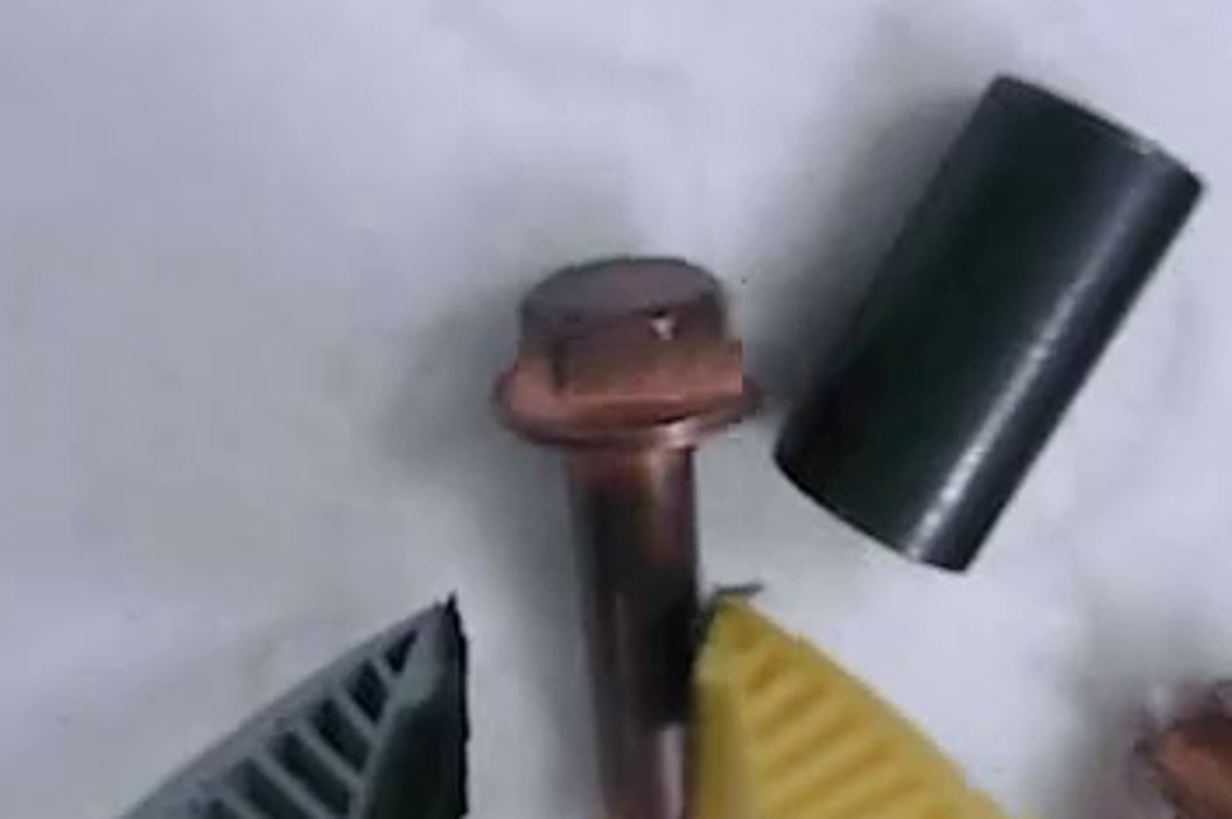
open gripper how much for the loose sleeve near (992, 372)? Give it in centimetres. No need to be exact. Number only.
2
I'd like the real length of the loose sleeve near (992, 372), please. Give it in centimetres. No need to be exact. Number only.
4
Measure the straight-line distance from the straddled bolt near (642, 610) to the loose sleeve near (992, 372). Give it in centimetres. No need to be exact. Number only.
4
